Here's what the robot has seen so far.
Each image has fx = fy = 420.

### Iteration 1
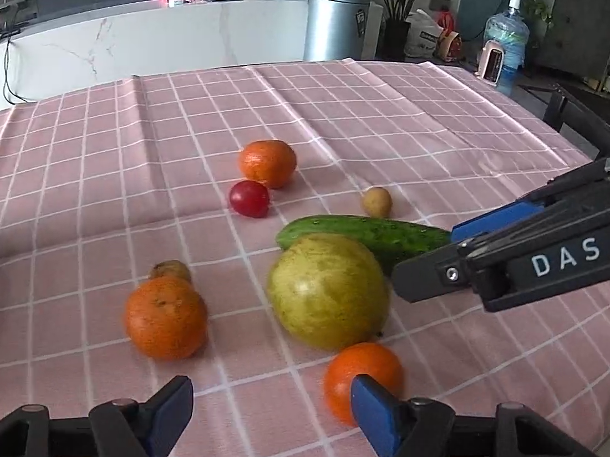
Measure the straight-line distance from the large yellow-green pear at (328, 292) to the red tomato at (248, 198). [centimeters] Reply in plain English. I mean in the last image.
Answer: The large yellow-green pear at (328, 292) and the red tomato at (248, 198) sit about 13.3 centimetres from each other.

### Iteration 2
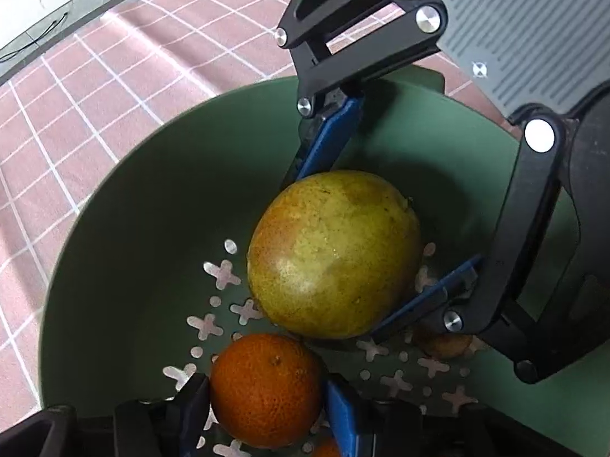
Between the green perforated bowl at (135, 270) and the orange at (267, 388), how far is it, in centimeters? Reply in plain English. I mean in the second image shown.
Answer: distance from the orange at (267, 388) to the green perforated bowl at (135, 270) is roughly 7.3 centimetres
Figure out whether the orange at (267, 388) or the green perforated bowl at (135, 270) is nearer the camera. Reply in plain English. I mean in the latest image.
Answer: Of the green perforated bowl at (135, 270) and the orange at (267, 388), the shallower in depth is the orange.
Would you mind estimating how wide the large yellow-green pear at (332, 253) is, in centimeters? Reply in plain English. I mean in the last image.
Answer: To fit around the large yellow-green pear at (332, 253), the fingers should spread 6.7 centimetres.
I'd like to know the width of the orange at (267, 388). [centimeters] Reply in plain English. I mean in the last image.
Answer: Measured across, the orange at (267, 388) comes to 4.2 centimetres.
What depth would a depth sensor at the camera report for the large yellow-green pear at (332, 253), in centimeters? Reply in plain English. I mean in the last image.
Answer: The photo places the large yellow-green pear at (332, 253) at a depth of 13.1 centimetres.
